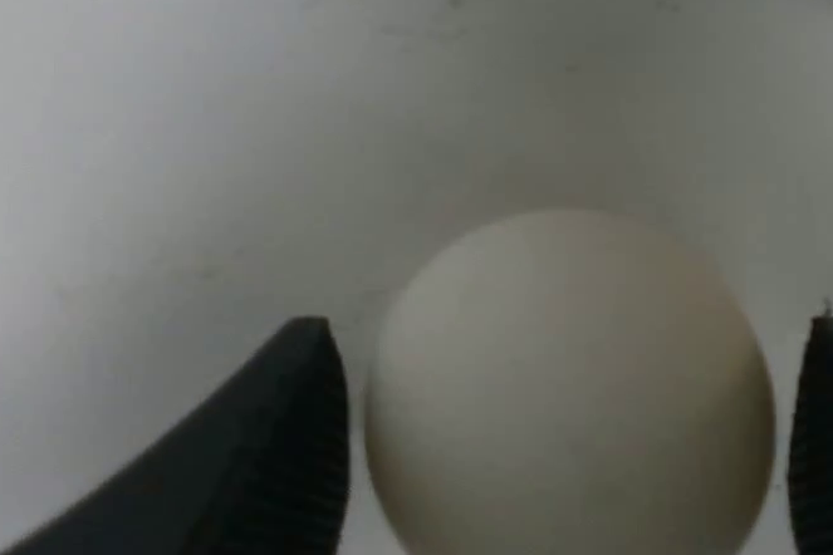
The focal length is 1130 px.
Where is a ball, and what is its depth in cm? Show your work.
Position in the image: (571, 393)
Endpoints: (370, 382), (769, 382)
Size in the image = 769 − 370 = 399 px
True size ≈ 4.1 cm
Distance from the camera = focal length × true size / size in the image = 1130 × 4.1 / 399 = 11.6 cm
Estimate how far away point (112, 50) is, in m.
0.135
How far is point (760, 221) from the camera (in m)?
0.144
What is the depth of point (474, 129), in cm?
14.0
